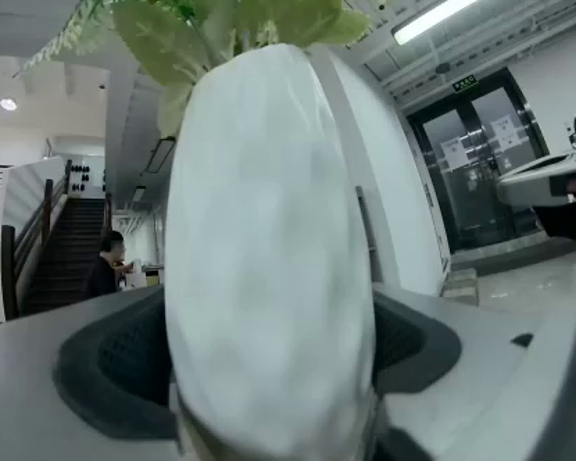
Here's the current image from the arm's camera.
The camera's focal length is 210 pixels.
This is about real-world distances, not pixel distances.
Q: Say how far point [238, 215] is from point [342, 236].
A: Approx. 3.3 cm
Q: How far do you reckon point [222, 214] is from point [213, 297]?
A: Approx. 2.5 cm
Q: What is the depth value of point [213, 297]?
A: Approx. 6.0 cm
Q: What's the depth of point [274, 182] in this frame?
A: Approx. 6.3 cm
Q: Tell me if point [278, 100] is beyond 4 cm from the camera. Return a boolean.
A: True
Q: Please tell me the depth of point [342, 236] as seen from the camera.
A: Approx. 6.8 cm
Q: Please estimate how far point [274, 182] lies from point [278, 100].
A: Approx. 3.1 cm
Q: For this image, determine the depth of point [222, 214].
A: Approx. 6.1 cm
